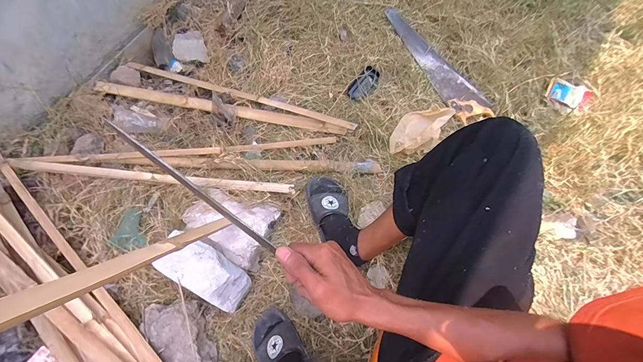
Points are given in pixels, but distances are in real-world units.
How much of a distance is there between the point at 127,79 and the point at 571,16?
4.822 ft

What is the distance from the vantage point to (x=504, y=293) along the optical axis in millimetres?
401

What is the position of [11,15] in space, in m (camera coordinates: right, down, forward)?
(-0.703, -0.374, 0.669)

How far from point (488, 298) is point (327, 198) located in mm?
425

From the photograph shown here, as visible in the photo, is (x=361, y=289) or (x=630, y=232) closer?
(x=361, y=289)

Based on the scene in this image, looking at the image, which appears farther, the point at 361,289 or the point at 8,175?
the point at 8,175

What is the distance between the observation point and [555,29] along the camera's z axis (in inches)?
37.94

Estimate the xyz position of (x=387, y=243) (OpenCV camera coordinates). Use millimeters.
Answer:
(139, 131, 624)

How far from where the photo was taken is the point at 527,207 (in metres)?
0.41

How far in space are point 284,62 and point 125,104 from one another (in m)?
0.49

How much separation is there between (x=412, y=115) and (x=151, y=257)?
0.72m

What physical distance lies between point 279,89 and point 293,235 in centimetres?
43.0

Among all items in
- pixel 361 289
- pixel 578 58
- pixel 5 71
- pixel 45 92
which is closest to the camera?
pixel 361 289

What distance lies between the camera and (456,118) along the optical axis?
33.55 inches

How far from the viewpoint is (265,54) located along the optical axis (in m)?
0.88

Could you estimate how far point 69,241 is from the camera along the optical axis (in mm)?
690

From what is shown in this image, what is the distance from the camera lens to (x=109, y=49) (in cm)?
88.3

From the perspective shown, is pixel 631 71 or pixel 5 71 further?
pixel 631 71

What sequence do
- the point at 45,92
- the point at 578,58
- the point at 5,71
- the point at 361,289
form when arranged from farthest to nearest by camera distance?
the point at 578,58
the point at 45,92
the point at 5,71
the point at 361,289

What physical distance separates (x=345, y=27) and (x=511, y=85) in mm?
519

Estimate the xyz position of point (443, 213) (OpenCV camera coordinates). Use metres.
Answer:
(0.197, 0.053, 0.477)

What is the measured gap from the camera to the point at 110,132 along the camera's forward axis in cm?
83.1

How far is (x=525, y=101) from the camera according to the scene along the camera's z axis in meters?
0.83
